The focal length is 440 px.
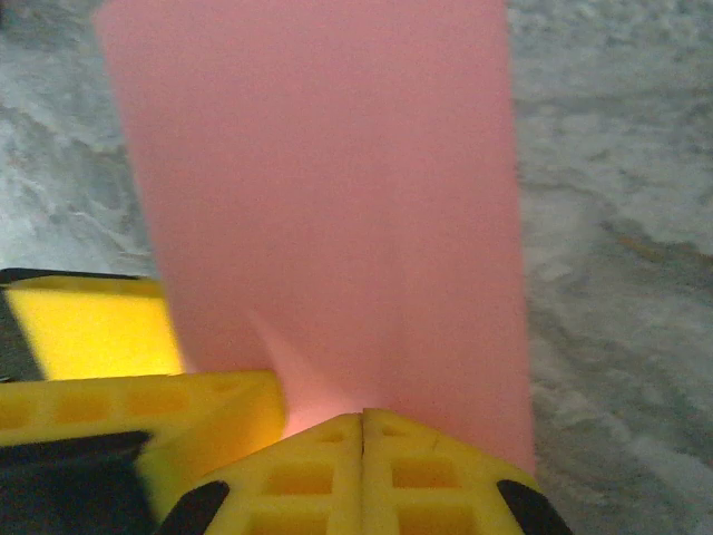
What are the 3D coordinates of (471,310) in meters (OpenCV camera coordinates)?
(0.021, 0.008, 0.079)

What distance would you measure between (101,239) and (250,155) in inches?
5.29

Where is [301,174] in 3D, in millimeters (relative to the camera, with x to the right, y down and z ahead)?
(-13, -21, 96)

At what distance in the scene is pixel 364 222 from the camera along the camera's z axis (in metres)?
0.089

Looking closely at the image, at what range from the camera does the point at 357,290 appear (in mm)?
94

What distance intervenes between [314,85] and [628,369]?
76 mm

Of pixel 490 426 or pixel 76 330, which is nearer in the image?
pixel 490 426

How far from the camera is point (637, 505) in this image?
0.069 m

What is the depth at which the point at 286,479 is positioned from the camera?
0.072 m

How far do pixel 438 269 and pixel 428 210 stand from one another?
11 millimetres

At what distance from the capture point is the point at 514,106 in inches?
2.55

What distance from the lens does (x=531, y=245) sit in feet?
0.226

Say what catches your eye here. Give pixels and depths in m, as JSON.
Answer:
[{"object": "paper", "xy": [324, 167], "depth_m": 0.092}]

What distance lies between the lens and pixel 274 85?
9.5cm

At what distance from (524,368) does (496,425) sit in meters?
0.014

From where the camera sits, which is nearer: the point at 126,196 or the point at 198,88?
the point at 198,88

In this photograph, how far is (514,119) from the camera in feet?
0.214

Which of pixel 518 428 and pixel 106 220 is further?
pixel 106 220
